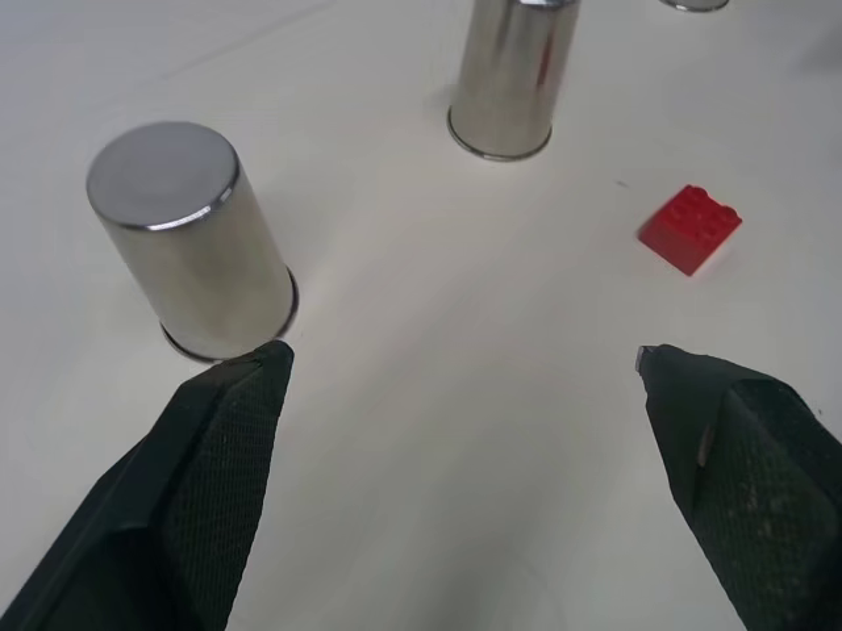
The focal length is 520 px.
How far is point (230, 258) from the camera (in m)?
0.180
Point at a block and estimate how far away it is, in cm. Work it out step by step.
Position in the image: (691, 226)
Opposite edges: (662, 256), (715, 201)
Size in the image = √((715 − 662)² + (256 − 201)²) = 76 px
Actual size ≈ 3.6 cm
Distance = focal length × actual size ÷ size in the image = 520 × 3.6 ÷ 76 = 24.6 cm
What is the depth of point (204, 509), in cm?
6.4
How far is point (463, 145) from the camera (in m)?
0.279
